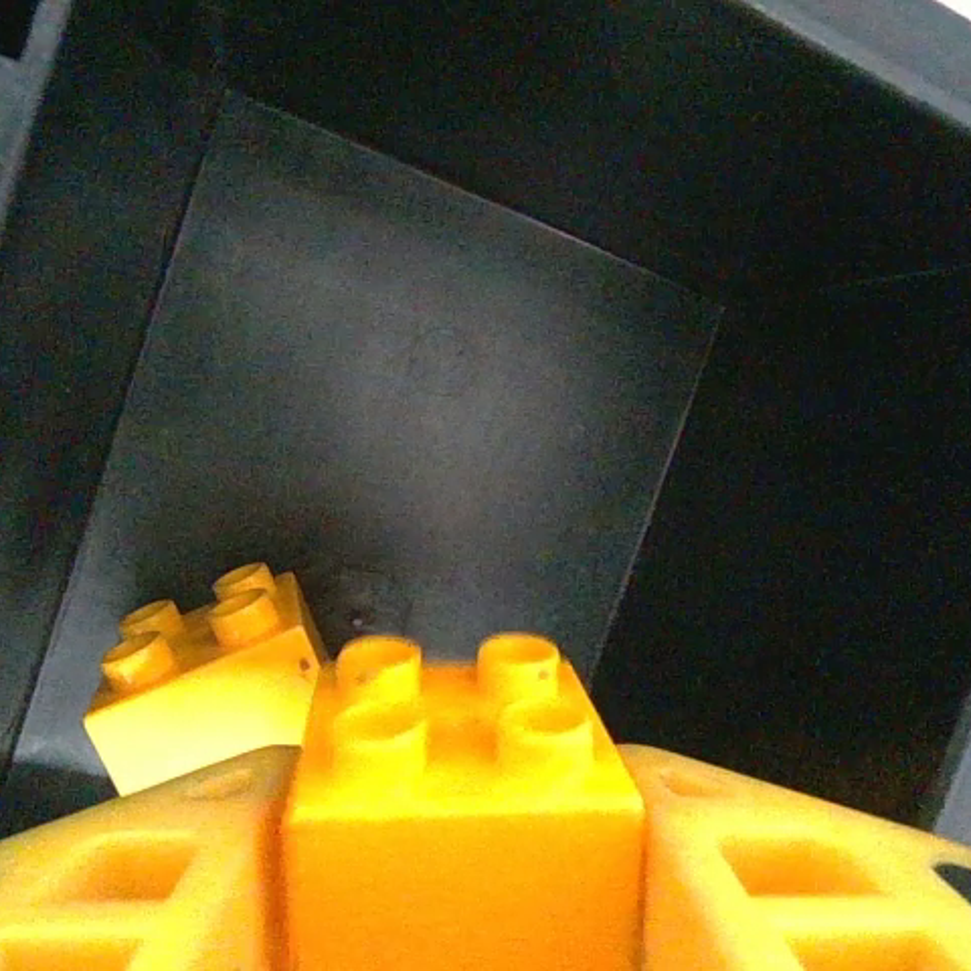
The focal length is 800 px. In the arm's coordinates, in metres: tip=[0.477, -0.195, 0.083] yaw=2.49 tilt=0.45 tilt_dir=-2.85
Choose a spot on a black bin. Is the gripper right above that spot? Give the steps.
Black bin: pixel (419, 365)
Spot straight below the gripper: (454, 788)
Gap right in the picture ≈ 0.008 m (measured parallel to the ground, though from here the point appears left of the landing spot)
Gap up in the picture ≈ 0.052 m
Picture right, in the arm's axes = (cos(yaw), sin(yaw)) = (cos(2.49), sin(2.49)) = (-0.795, 0.606)
Picture up, in the arm's axes = (-sin(yaw), cos(yaw)) = (-0.606, -0.795)
Move = gap right × picture right + gap up × picture up = 0.008 × (-0.795, 0.606) + 0.052 × (-0.606, -0.795) = (-0.038, -0.036) m
Goal = tip + move = (0.477, -0.195) + (-0.038, -0.036) = (0.439, -0.231) m
Length of the move = √((-0.038)² + (-0.036)²) = 0.052 m
Lined up (within 0.02 m)? 0.052 ≥ 0.02, so no
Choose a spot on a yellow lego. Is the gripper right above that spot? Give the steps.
Yellow lego: pixel (470, 749)
Spot straight below the gripper: (454, 788)
Gap right in the picture ≈ -0.003 m
Gap up in the picture ≈ 0.013 m
Picture right, in the arm's axes = (cos(yaw), sin(yaw)) = (cos(2.49), sin(2.49)) = (-0.795, 0.606)
Picture up, in the arm's axes = (-sin(yaw), cos(yaw)) = (-0.606, -0.795)
Move = gap right × picture right + gap up × picture up = -0.003 × (-0.795, 0.606) + 0.013 × (-0.606, -0.795) = (-0.005, -0.012) m
Goal = tip + move = (0.477, -0.195) + (-0.005, -0.012) = (0.472, -0.207) m
Length of the move = √((-0.005)² + (-0.012)²) = 0.013 m
Lined up (within 0.02 m)? 0.013 < 0.02, so yes
